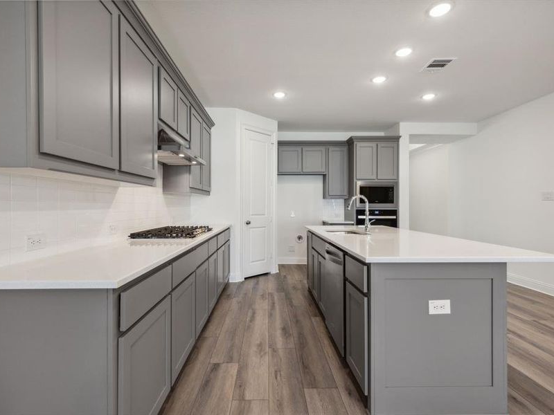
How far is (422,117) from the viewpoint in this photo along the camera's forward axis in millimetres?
4623

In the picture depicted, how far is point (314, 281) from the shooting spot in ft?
10.1

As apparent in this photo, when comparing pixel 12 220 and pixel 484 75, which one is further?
pixel 484 75

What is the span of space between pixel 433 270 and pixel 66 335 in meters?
1.76

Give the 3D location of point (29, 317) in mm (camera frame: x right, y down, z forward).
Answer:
(-940, 417, 952)

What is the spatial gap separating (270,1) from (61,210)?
2.02 m

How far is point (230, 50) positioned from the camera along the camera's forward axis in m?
2.50

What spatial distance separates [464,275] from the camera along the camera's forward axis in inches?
57.7

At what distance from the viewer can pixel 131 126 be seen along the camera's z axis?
5.18ft

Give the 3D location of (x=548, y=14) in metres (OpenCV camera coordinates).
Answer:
(2.15, -1.54, 2.12)

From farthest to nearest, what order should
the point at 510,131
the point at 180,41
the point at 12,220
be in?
the point at 510,131 → the point at 180,41 → the point at 12,220

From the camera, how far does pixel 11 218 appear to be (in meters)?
1.20

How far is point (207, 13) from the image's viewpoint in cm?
202

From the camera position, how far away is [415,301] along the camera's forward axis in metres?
1.47

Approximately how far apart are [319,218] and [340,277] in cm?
347

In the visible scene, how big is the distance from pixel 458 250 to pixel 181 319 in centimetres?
177

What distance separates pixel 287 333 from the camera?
2391 mm

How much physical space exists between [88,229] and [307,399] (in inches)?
71.5

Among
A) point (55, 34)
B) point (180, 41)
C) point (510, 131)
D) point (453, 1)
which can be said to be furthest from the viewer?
point (510, 131)

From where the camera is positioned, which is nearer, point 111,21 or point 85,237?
point 111,21

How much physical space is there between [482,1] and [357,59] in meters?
1.01

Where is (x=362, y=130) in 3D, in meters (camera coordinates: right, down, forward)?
(1.72, -1.55, 5.26)
